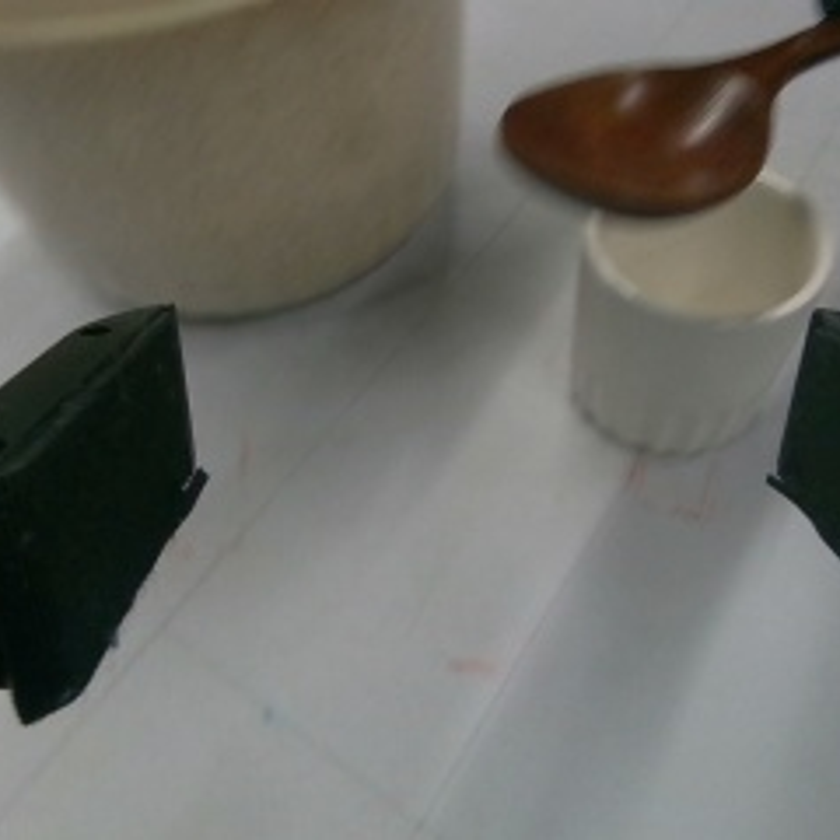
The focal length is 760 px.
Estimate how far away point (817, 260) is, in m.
0.19
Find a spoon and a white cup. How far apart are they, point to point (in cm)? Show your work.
Spoon: at (645, 138), depth ≈ 16.6 cm
White cup: at (698, 288), depth ≈ 24.5 cm
Difference across the image ≈ 4.3 cm
Depth difference = 24.5 - 16.6 = 7.9 cm
Distance = √(difference across the image² + depth difference²) = √(4.3² + 7.9²) = 9.0 cm
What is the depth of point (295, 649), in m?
0.22
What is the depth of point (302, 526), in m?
0.24
